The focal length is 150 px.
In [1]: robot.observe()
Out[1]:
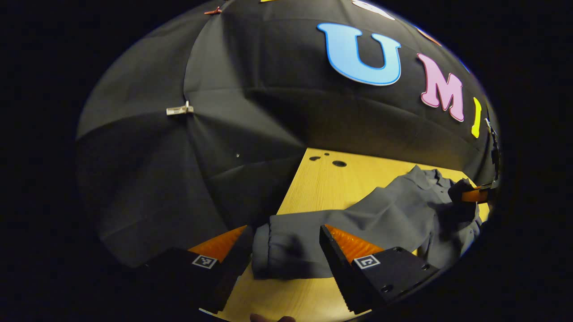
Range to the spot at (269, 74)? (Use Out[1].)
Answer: About 42.1 centimetres
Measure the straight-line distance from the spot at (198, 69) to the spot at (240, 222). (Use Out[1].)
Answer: About 77.3 centimetres
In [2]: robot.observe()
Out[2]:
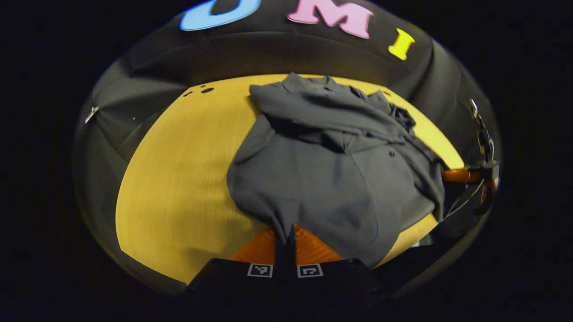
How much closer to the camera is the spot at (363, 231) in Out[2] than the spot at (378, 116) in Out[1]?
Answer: 29.7 centimetres
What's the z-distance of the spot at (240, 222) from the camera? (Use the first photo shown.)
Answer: About 60.5 centimetres
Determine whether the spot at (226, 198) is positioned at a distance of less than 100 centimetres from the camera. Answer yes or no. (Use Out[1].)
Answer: Yes
